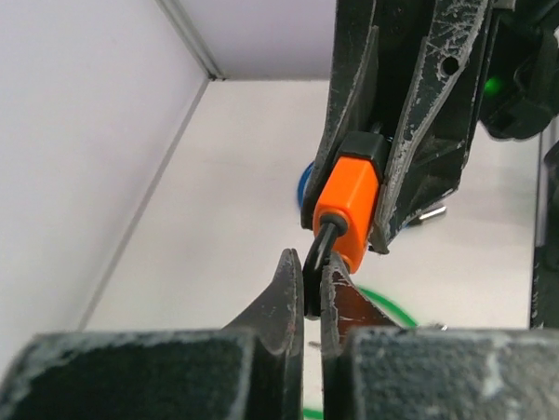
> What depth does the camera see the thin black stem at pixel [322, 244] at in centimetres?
13.6cm
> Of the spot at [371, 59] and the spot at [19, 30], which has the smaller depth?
the spot at [371, 59]
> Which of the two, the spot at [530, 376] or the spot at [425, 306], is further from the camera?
the spot at [425, 306]
